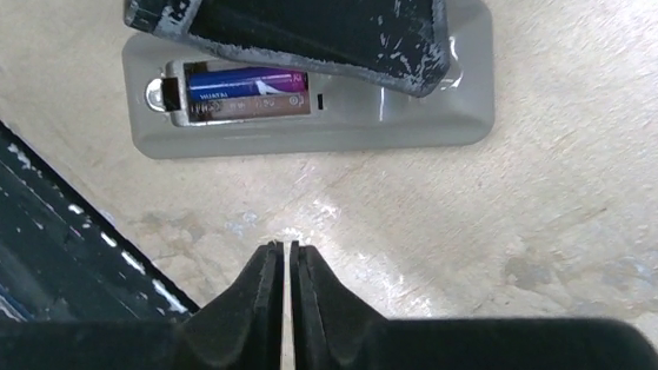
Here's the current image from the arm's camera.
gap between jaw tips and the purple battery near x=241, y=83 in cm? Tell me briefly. The gap from the gripper tips to the purple battery near x=241, y=83 is around 6.2 cm.
